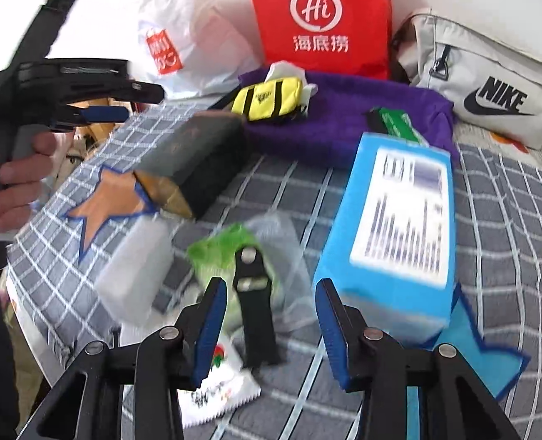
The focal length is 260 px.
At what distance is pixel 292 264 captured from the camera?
0.692ft

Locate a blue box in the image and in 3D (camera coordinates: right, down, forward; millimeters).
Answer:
(395, 223), at (81, 3, 153)

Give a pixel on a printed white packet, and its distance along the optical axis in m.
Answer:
(220, 390), 0.145 m

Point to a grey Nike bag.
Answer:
(487,82)

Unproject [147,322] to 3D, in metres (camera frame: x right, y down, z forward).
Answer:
(-0.099, 0.083, 0.177)

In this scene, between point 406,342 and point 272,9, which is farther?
point 272,9

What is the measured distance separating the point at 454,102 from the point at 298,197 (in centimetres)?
31.2

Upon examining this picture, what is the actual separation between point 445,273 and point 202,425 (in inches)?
7.63

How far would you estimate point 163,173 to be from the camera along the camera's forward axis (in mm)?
221

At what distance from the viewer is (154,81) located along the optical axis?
46.7cm

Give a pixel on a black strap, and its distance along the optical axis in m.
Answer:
(254, 307), 0.170 m

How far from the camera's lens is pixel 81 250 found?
25.9 cm

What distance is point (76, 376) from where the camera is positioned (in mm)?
47

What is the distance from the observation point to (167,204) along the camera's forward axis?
0.856 ft

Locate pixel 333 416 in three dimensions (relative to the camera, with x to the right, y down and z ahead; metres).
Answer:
(0.042, 0.130, 0.130)

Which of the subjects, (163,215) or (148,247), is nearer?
(148,247)

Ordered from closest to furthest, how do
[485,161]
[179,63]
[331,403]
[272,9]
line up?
[331,403]
[485,161]
[272,9]
[179,63]

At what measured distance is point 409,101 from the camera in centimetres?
32.8

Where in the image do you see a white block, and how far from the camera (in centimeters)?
(133, 269), 16.3 centimeters

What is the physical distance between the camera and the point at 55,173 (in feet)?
2.523

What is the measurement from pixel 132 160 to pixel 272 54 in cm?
31.1

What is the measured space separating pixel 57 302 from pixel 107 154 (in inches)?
11.35
